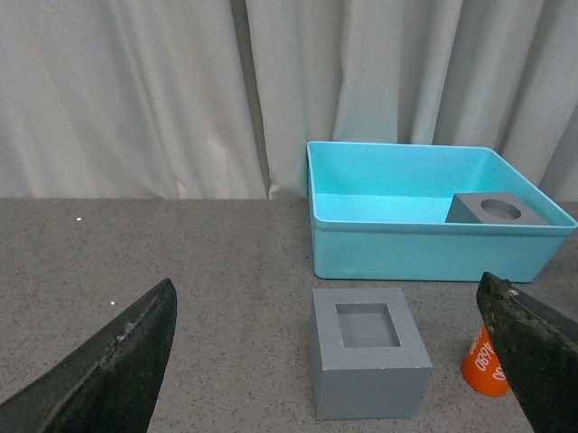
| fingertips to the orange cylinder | 17.6 cm to the right / 22.8 cm down / 14.5 cm forward. |
